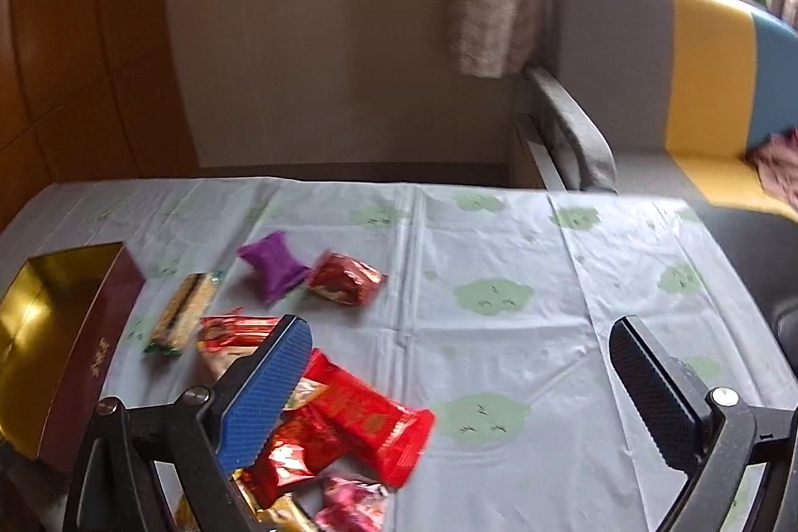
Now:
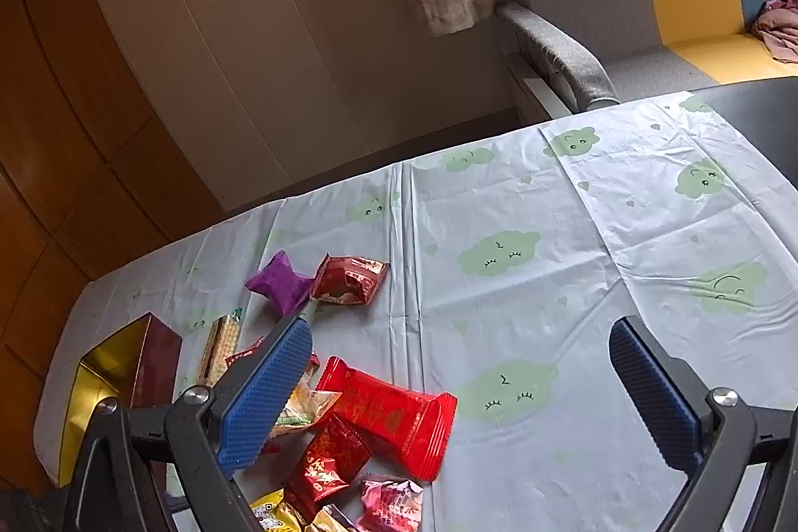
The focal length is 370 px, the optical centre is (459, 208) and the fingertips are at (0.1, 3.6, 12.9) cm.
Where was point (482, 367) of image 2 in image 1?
[463, 393]
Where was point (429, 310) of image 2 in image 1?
[420, 330]
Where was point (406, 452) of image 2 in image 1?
[380, 457]
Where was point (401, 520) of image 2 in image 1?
[368, 521]
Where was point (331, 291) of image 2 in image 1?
[327, 285]
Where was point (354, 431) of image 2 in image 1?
[329, 426]
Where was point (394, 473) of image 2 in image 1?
[361, 473]
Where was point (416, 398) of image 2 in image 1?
[398, 407]
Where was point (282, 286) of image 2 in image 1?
[276, 264]
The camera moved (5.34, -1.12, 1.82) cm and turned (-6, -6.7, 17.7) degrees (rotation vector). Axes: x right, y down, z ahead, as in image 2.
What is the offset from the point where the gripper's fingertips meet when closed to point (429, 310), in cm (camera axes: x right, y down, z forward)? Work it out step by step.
Match in image 1: (420, 330)
Lens distortion: small
Without the rotation = (420, 330) rotated by (6, 6.7, -17.7) degrees = (495, 288)
Disparity in x = 495 - 429 = 66 px
Pixels from centre = 495 - 459 = 36 px
Depth = (focal length × move right - pixels from centre × move ahead) / disparity = (370 × 5.34 - 36 × 1.82) / 66 = (1975.8 - 65.52) / 66 = 1910.28 / 66 = 28.9 cm
Right of the camera ≈ -2.4 cm
Down from the camera ≈ 8.2 cm
From the fingertips = (right, down, depth) - fingertips = (-2.4, 8.2, 28.9) - (0.1, 3.6, 12.9) = (-2.5, 4.6, 16.0) cm
Between the fingers? no
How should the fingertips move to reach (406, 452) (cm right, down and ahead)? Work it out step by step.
Match in image 1: (380, 457)
Lens distortion: too large to triangulate
Depth ≈ 18.9 cm
Right of the camera ≈ -3.2 cm
Down from the camera ≈ 15.0 cm
From the fingertips = (right, down, depth) - fingertips = (-3.2, 15.0, 18.9) - (0.1, 3.6, 12.9) = (-3.3, 11.4, 6.0) cm
Between the fingers? no
